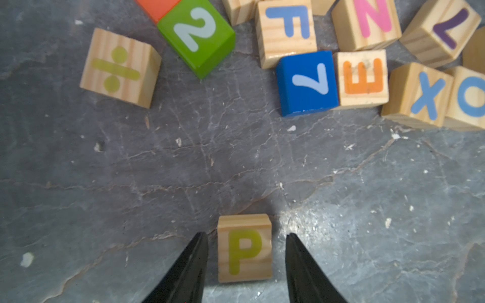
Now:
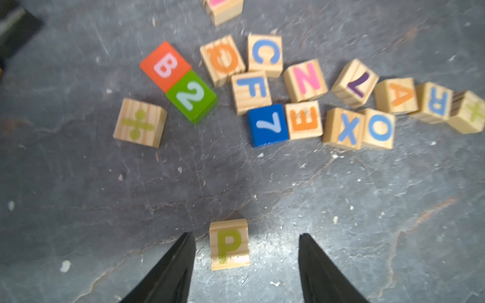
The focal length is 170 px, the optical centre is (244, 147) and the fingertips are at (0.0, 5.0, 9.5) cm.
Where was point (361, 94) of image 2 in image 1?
[453, 44]
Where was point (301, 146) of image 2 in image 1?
[350, 119]
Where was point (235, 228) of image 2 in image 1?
[254, 228]
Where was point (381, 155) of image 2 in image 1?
[460, 139]
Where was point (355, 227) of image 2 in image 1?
[414, 234]
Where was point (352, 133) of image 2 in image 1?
[432, 103]
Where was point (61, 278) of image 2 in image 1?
[22, 274]
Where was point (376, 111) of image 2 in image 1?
[471, 71]
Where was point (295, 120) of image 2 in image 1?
[350, 77]
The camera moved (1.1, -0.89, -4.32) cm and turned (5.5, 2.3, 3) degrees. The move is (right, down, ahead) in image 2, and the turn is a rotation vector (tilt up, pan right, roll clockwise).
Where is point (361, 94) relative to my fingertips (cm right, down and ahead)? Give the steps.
Same point in image 1: (453, 44)
Lens distortion: small
Corrected for the turn = (453, 44) rotated by (-5.5, -2.3, -3) degrees = (422, 60)
Shift in x = 422 - 361 = 61 px
Pixels from centre = 422 - 244 = 178 px
Depth = (focal length · move right - pixels from centre · move ahead) / shift = (170 · 1.1 - 178 · (-4.32)) / 61 = (187 - (-768.96)) / 61 = 955.96 / 61 = 15.7 cm
Right of the camera ≈ 10.9 cm
Down from the camera ≈ -4.6 cm
Offset = (right, down, depth) - fingertips = (10.9, -4.6, 15.7) - (0.0, 5.0, 9.5) = (10.9, -9.6, 6.2) cm
Would the fingertips close on that exact spot? no
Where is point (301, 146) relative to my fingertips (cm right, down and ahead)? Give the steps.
Same point in image 1: (350, 119)
Lens distortion: small
Corrected for the turn = (350, 119) rotated by (-5.5, -2.3, -3) degrees = (338, 131)
Shift in x = 338 - 301 = 37 px
Pixels from centre = 338 - 244 = 94 px
Depth = (focal length · move right - pixels from centre · move ahead) / shift = (170 · 1.1 - 94 · (-4.32)) / 37 = (187 - (-406.08)) / 37 = 593.08 / 37 = 16.0 cm
Right of the camera = (x - centre x) · depth / focal length = (301 - 244) · 16.0 / 170 = 5.4 cm
Down from the camera = (y - centre y) · depth / focal length = (146 - 147) · 16.0 / 170 = -0.1 cm
Offset = (right, down, depth) - fingertips = (5.4, -0.1, 16.0) - (0.0, 5.0, 9.5) = (5.4, -5.1, 6.5) cm
Would the fingertips close on that exact spot? no
